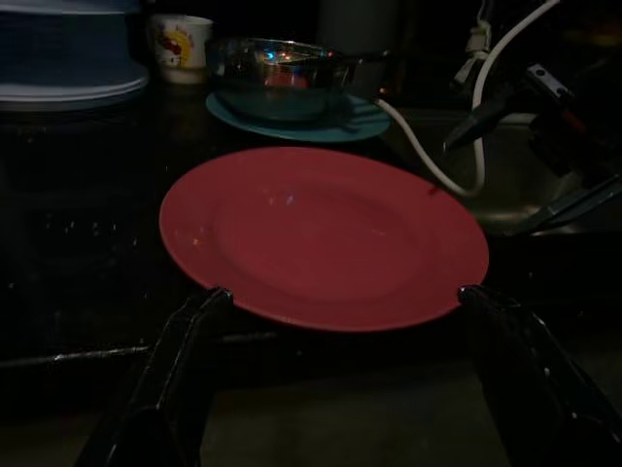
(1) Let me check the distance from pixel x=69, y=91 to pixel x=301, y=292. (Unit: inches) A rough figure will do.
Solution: 15
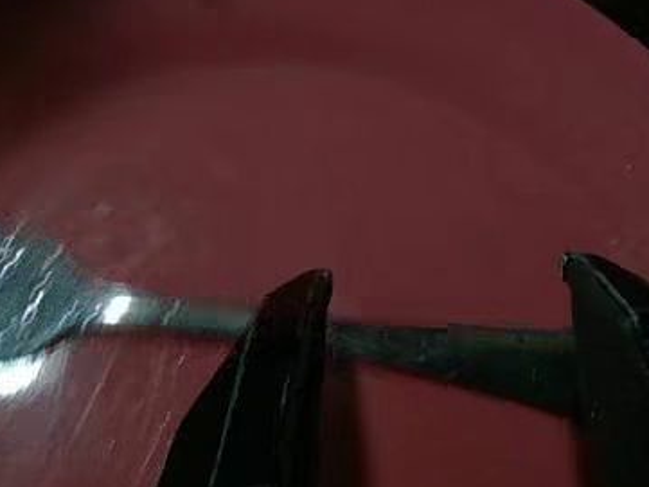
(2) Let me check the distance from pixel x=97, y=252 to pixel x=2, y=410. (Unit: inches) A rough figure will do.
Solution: 1
